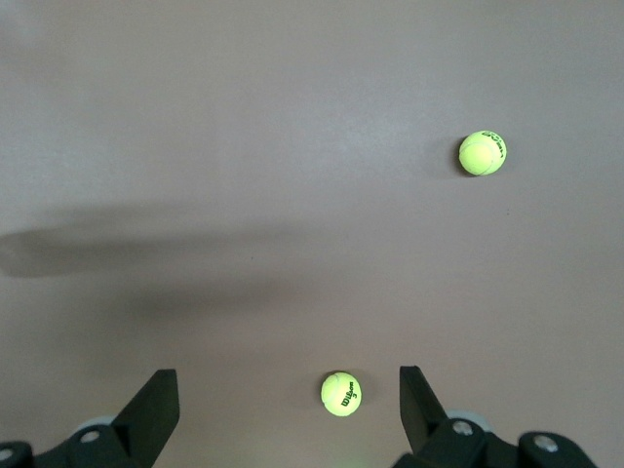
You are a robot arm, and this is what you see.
### Compute the depth of the spot at pixel (469, 223) in camera coordinates. Report lengths in centimeters. No need to be exact. Return JSON.
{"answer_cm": 63}

### I'd like the distance from the camera to the spot at pixel (246, 141). Report lengths in centimeters. No need to be exact. Return JSON.
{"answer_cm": 61}

### What's the camera depth reading for the spot at pixel (222, 176), in centimeters? No need to be exact. Return JSON.
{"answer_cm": 62}

### Report the depth value at the spot at pixel (121, 162). Report lengths in centimeters. No need to be exact. Return JSON.
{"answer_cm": 61}

### Camera distance of the spot at pixel (506, 252), in centimeters? No need to be exact. Return JSON.
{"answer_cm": 64}

